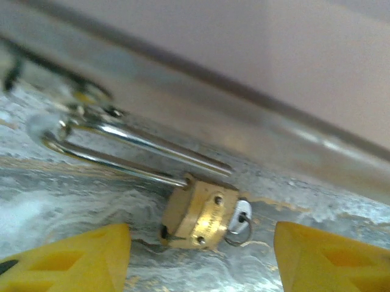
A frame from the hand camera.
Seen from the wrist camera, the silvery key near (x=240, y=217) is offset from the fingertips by 2 cm right.
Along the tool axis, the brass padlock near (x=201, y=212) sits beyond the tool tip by 1 cm.
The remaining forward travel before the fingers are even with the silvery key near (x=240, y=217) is 2 cm.
